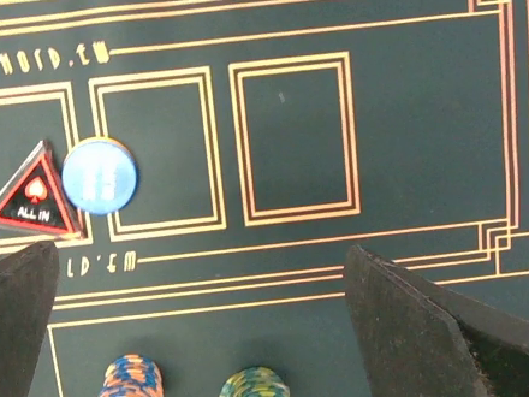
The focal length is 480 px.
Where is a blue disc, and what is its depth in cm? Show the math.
Pixel: (99, 176)
Opposite edges: (68, 157), (132, 196)
Apparent size = √((132 − 68)² + (196 − 157)²) = 75 px
Physical size ≈ 4.9 cm
Depth = focal length × physical size ÷ apparent size = 480 × 4.9 ÷ 75 = 31.4 cm
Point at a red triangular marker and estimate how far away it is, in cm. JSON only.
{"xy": [33, 203], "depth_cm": 31.3}
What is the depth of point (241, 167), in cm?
31.7
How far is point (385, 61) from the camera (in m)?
0.310
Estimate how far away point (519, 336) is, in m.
0.077
